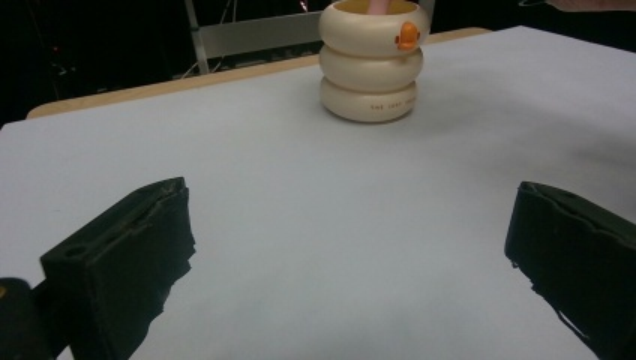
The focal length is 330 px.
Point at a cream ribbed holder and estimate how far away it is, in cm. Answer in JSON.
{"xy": [372, 57], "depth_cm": 28.7}
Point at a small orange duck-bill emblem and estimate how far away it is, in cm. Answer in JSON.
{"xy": [407, 39], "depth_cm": 27.3}
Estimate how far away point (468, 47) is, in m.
0.516
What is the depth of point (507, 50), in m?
0.499
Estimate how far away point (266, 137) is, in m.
0.311
